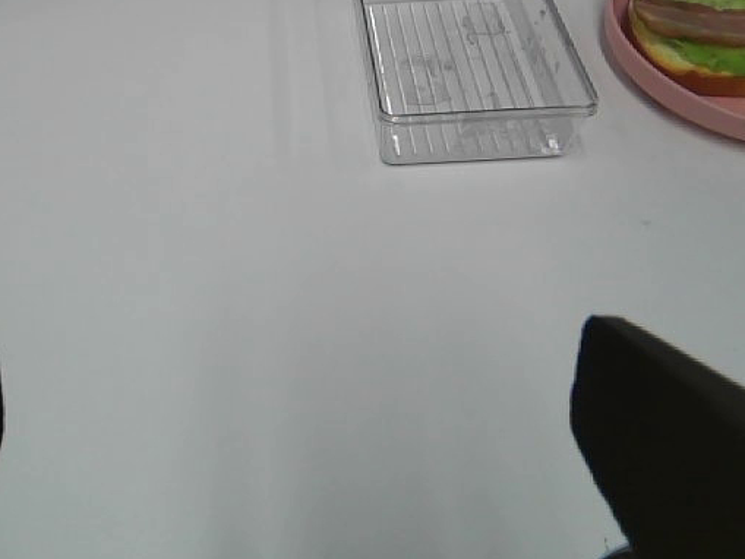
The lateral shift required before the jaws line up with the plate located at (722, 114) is 280 mm right.
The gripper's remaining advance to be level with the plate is 339 mm.
